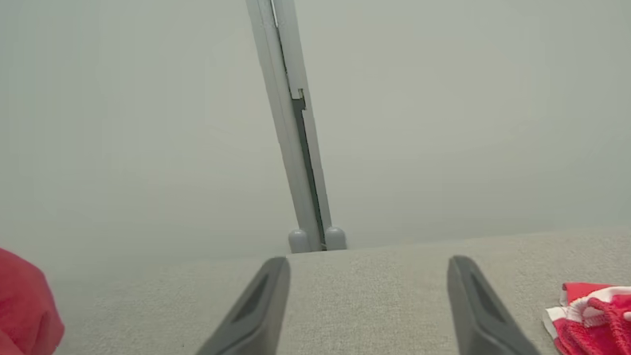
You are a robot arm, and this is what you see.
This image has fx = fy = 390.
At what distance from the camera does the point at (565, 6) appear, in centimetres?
roughly 59.2 centimetres
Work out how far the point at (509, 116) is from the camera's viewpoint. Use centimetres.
roughly 65.7 centimetres
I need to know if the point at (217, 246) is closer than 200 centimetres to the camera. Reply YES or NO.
YES
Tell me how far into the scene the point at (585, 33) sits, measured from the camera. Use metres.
roughly 0.598 metres
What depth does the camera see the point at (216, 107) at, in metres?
roughly 0.737 metres
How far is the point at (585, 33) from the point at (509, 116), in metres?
roughly 0.165 metres
